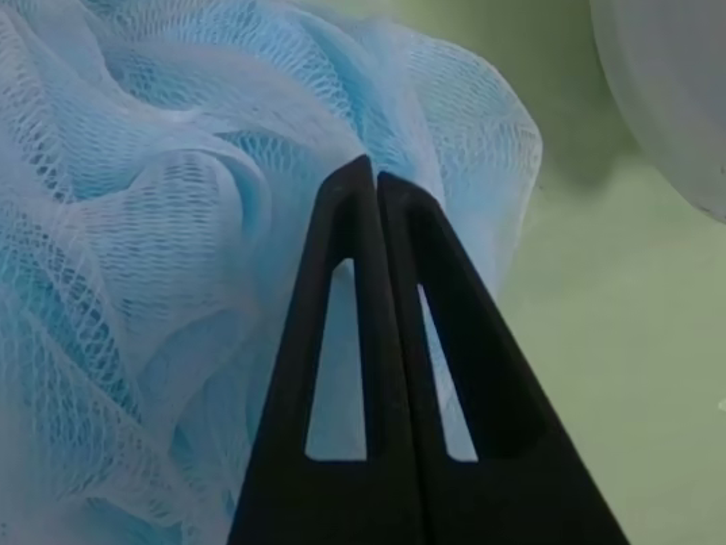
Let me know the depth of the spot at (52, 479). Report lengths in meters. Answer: 0.134m
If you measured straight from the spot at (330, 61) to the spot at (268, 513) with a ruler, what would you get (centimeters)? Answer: 10.0cm
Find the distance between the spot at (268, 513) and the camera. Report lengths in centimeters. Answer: 7.9cm
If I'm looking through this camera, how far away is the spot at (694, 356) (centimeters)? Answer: 25.7cm
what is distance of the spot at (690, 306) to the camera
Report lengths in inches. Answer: 10.1in
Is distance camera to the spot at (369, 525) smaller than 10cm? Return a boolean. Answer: true
